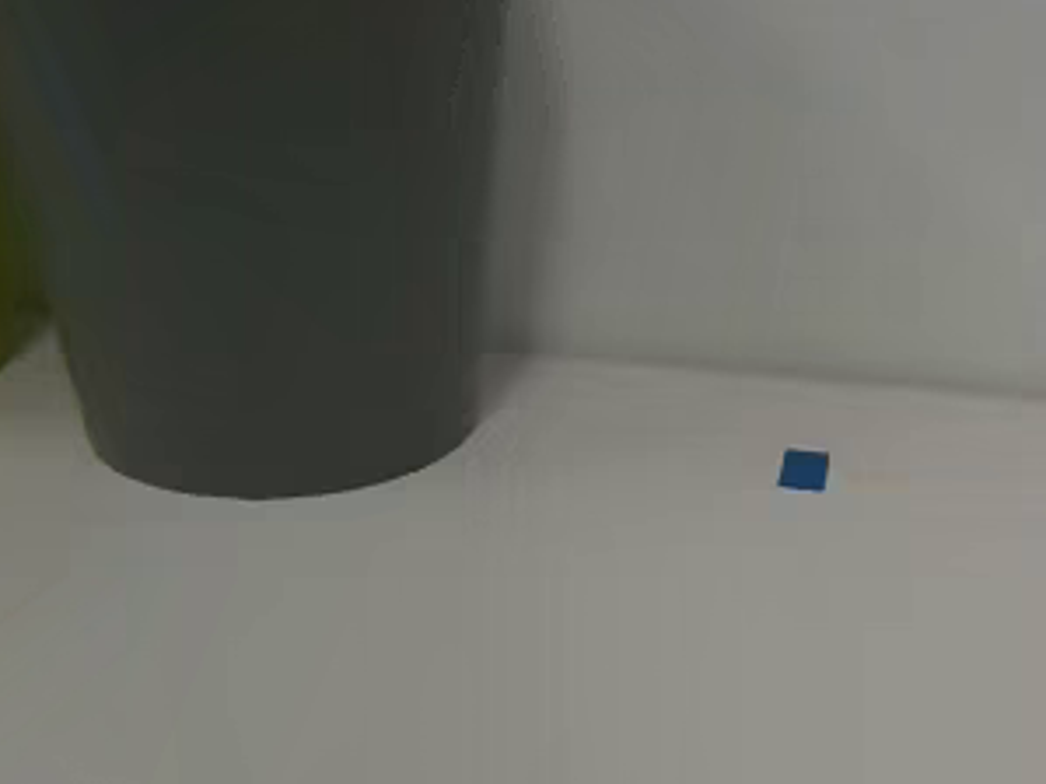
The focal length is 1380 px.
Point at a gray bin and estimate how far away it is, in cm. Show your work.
Position in the image: (250, 138)
Edges: (6, 141), (488, 170)
Span in pixels = √((488 - 6)² + (170 - 141)²) = 483 px
True span ≈ 16.5 cm
Depth = focal length · true span / span in pixels = 1380 · 16.5 / 483 = 47.1 cm
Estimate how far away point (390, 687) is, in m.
0.412
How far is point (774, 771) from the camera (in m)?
0.389
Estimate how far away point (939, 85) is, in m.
0.592
